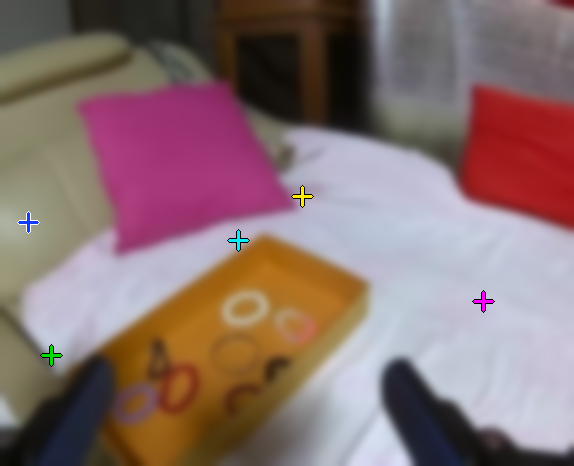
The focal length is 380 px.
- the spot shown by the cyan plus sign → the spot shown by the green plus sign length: 40.5 cm
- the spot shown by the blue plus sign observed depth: 61.8 cm
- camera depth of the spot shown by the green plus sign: 50.5 cm
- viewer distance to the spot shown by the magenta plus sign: 53.2 cm
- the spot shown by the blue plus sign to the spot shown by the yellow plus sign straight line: 61.8 cm
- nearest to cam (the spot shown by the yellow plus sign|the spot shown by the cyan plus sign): The spot shown by the cyan plus sign
